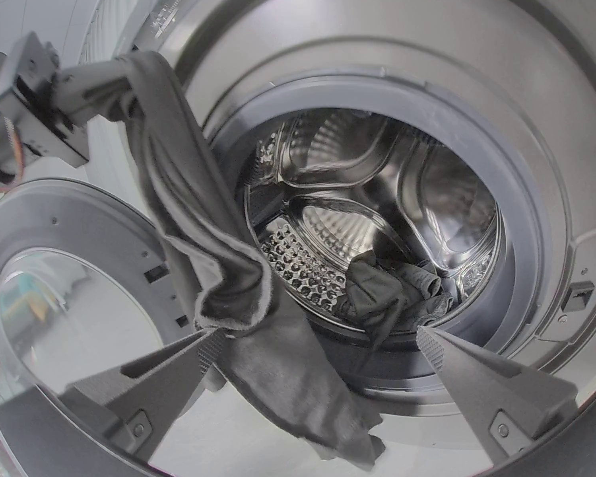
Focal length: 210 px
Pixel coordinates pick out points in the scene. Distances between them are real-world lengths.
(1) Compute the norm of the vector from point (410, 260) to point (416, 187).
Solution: Looks like 6.5 in.
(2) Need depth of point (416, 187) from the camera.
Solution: 13.4 in from the camera.
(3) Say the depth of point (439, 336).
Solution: Somewhere near 3.1 in.
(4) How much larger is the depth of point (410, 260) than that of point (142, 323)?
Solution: Roughly 7.1 in farther from the camera.
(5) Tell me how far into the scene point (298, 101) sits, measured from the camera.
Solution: I'd say 4.1 in.
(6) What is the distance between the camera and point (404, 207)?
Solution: Somewhere near 14.4 in.
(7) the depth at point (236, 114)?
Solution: Roughly 5.1 in.
